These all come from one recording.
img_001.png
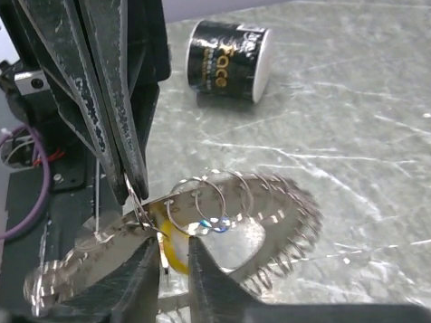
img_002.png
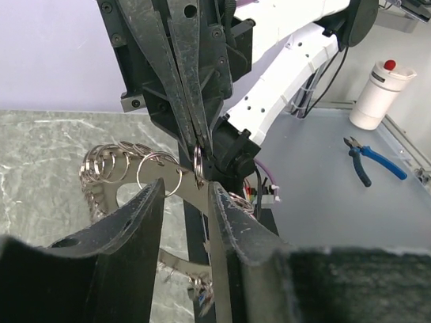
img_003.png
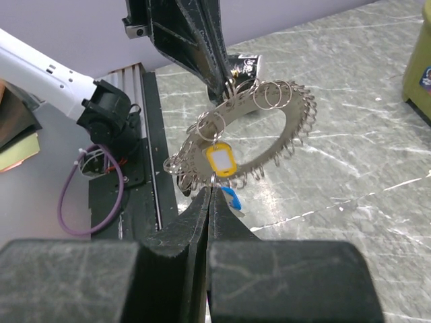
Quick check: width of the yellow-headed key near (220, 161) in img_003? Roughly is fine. 0.02 m.
